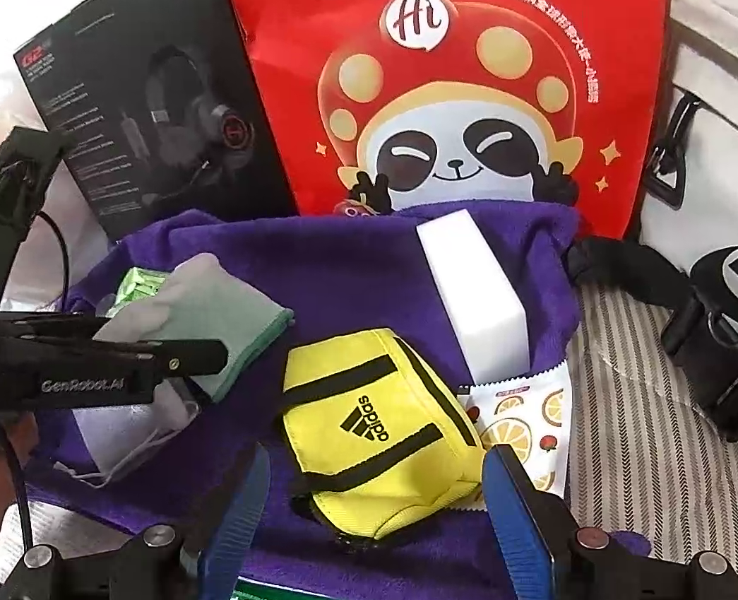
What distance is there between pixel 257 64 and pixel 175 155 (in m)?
0.102

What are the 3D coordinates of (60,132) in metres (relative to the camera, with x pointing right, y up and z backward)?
(-0.258, 0.147, -0.278)

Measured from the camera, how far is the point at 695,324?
183 millimetres

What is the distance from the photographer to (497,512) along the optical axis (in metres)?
0.096

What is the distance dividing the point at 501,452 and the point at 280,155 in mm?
237

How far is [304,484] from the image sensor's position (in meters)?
0.165

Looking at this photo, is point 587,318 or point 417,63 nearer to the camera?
point 417,63

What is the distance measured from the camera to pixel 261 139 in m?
0.270

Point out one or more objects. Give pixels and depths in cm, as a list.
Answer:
- towel (311,256): 29.0 cm
- cloth (227,312): 24.5 cm
- red panda bag (438,37): 19.3 cm
- lemon-print packet (530,411): 16.8 cm
- black headset box (156,100): 25.4 cm
- yellow pouch (375,418): 19.1 cm

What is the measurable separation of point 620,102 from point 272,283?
0.246 m

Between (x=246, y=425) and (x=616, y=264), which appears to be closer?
(x=246, y=425)

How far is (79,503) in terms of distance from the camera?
0.562ft

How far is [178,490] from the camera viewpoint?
0.658 feet

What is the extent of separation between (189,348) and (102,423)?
0.334 feet

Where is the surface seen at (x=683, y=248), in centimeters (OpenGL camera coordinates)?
(18.0, 3.4, -20.1)

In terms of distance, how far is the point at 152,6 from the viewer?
0.200 metres

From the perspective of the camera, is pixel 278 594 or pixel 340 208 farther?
pixel 340 208

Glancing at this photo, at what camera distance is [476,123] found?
8.62 inches
